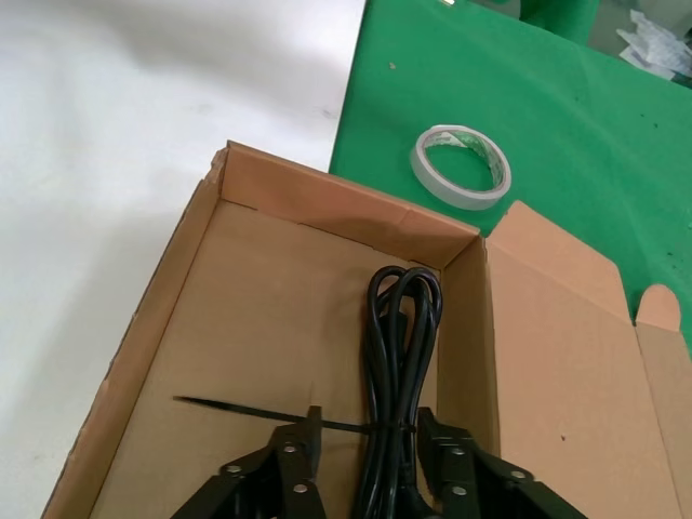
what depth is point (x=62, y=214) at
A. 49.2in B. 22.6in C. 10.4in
C
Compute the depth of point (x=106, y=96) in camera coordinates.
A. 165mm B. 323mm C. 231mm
B
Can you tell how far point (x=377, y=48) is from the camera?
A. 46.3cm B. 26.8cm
A
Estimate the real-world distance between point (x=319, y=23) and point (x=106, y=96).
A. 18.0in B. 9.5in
B
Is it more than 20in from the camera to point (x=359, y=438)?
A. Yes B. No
B
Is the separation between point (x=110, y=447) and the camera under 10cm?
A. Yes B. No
B
